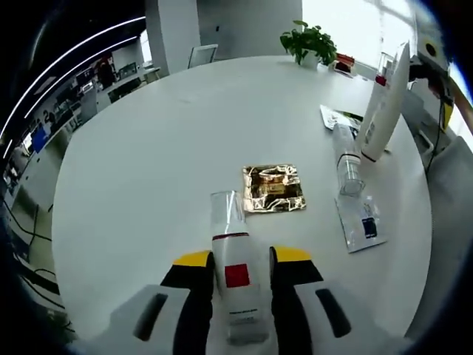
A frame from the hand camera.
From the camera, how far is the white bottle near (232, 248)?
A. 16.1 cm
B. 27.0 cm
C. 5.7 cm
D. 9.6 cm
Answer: D
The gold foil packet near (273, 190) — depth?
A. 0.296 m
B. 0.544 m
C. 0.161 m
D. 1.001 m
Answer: C
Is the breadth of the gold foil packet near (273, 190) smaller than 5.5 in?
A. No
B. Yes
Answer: B
